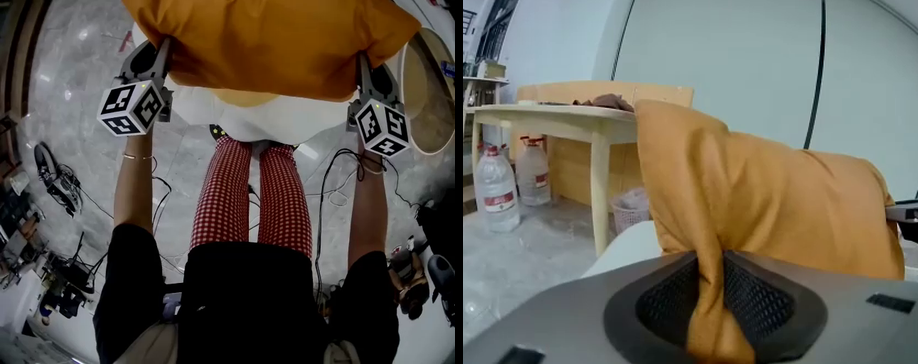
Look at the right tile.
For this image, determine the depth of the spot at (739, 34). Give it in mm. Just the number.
973
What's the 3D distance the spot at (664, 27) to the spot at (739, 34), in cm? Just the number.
63.9
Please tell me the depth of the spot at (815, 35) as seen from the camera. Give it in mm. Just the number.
813
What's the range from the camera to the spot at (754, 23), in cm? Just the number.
91.3
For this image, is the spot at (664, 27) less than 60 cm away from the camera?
Nope.
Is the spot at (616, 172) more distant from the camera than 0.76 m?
Yep.
